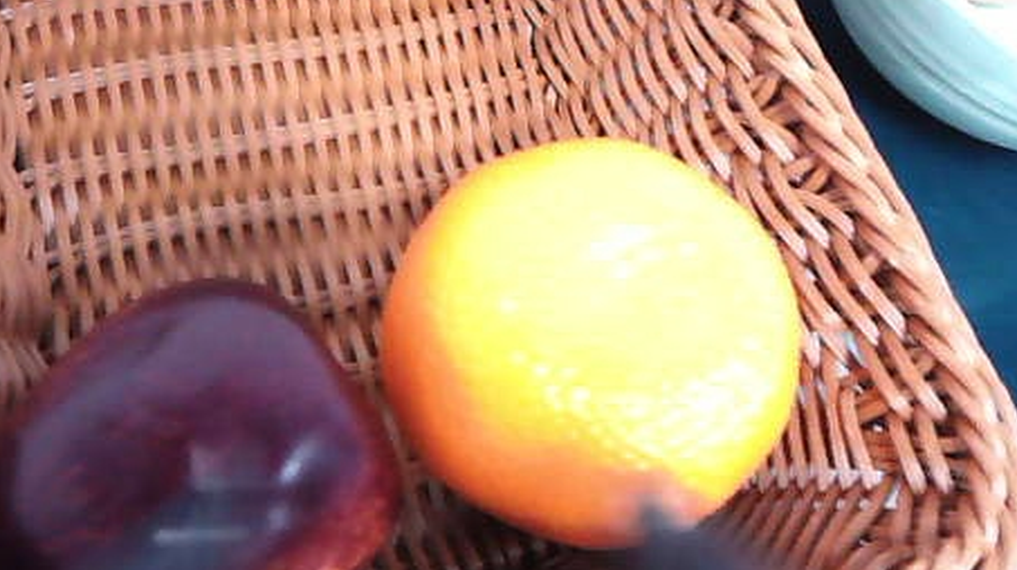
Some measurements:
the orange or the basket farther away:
basket
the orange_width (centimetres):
7.2
